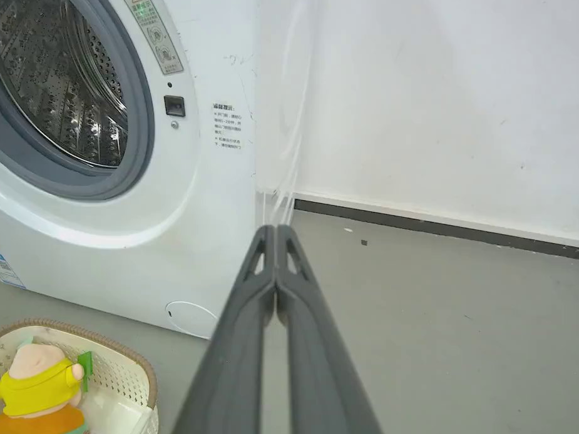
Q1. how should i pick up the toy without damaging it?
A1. grip it gently around its body and lift it straight up out of the basket.

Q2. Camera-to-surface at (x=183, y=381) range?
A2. 558 millimetres or so.

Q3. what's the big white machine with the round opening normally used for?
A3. washing clothes

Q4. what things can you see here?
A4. a washing machine, a basket, a toy, a wall and the floor

